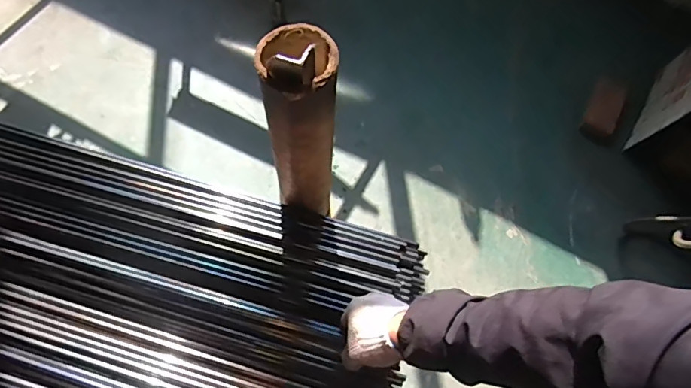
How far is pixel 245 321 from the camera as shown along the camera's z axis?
697 millimetres

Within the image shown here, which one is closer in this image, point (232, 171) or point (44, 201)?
point (44, 201)

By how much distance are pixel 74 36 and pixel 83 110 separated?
0.36 m

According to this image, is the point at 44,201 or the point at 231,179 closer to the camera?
the point at 44,201

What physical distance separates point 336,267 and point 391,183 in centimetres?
87.8

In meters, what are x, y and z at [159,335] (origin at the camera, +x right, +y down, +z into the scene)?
(-0.277, 0.212, 0.704)

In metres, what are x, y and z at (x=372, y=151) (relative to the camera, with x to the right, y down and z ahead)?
(0.095, -0.151, 1.671)

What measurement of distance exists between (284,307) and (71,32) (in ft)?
5.52

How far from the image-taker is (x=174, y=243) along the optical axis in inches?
29.54

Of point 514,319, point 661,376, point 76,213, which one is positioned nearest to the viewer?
point 661,376

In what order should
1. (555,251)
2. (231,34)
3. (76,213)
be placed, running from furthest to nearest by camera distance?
(231,34) → (555,251) → (76,213)

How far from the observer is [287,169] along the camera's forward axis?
66.0 centimetres

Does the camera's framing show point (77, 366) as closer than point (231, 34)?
Yes

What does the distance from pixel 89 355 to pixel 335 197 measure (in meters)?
0.95

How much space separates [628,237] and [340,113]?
1.03 metres

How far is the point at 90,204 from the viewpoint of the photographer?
30.43 inches

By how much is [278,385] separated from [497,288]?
102.7 centimetres

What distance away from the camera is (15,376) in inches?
27.03

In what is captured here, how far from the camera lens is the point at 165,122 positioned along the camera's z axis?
5.482 ft

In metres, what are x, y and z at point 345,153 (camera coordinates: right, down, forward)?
(-0.001, -0.144, 1.652)

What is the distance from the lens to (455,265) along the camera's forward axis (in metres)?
1.52

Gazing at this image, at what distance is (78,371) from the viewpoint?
0.69 meters

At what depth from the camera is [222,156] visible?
1602 millimetres
